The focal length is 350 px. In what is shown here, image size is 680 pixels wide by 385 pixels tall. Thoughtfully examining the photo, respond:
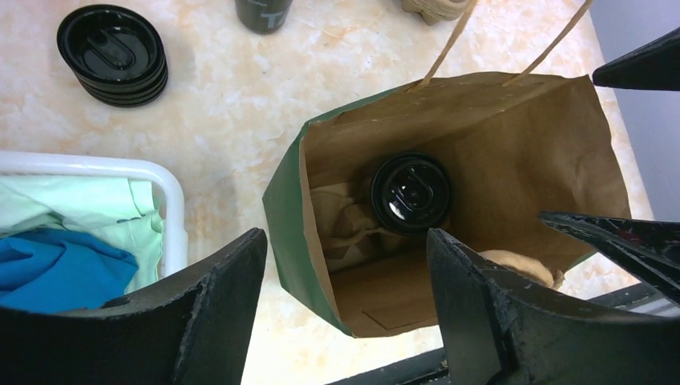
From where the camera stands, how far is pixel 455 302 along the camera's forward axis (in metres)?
0.111

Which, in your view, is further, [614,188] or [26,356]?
[614,188]

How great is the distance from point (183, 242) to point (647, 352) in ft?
1.024

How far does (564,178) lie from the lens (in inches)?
10.43

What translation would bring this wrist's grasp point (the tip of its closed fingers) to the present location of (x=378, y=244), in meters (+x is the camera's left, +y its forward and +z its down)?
(-0.041, 0.280, 0.045)

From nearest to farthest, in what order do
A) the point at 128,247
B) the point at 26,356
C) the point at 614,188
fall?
the point at 26,356
the point at 614,188
the point at 128,247

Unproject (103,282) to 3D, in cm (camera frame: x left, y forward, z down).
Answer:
(22.0, 31.2, 8.2)

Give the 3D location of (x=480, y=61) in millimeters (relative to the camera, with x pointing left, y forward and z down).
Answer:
(-223, 568, -216)

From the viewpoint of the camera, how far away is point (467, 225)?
1.249 feet

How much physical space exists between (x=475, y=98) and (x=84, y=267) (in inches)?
13.90

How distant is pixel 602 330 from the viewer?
1.87 inches

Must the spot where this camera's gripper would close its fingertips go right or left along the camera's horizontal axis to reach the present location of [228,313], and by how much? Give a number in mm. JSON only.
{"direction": "left", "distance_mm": 34}

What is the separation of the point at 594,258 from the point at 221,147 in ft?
1.965

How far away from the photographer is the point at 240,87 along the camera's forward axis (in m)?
0.443

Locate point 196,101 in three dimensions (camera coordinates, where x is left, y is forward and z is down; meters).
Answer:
(0.184, 0.424, -0.112)

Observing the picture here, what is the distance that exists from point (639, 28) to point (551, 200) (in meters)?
0.644

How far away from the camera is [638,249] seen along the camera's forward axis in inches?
5.44

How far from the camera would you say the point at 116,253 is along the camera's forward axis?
1.107ft

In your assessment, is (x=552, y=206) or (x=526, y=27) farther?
(x=526, y=27)

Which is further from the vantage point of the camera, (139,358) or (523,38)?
(523,38)

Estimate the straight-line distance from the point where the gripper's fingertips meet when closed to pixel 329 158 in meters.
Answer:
0.183

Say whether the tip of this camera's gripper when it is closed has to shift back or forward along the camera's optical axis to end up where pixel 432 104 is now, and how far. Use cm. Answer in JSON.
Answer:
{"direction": "forward", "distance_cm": 9.0}

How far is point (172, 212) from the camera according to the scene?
299 millimetres

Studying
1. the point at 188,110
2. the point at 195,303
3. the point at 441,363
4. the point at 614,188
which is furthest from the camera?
the point at 441,363

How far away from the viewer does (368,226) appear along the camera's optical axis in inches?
15.94

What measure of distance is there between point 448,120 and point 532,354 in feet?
0.833

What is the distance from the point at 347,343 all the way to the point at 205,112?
33.3 centimetres
